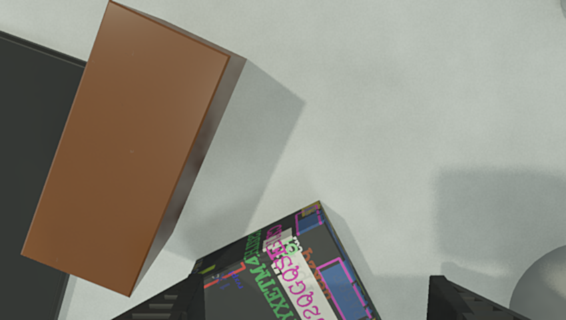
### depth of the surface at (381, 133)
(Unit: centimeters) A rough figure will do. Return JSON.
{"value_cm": 18}

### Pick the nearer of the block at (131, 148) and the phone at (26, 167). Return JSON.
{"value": "block"}

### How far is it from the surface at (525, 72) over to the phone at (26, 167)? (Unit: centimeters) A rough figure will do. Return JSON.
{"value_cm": 22}

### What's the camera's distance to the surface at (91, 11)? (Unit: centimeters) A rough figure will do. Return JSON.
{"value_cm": 17}

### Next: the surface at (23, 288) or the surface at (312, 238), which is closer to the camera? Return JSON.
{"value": "surface at (312, 238)"}

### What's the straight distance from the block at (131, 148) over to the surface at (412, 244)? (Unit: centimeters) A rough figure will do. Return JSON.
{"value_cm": 13}

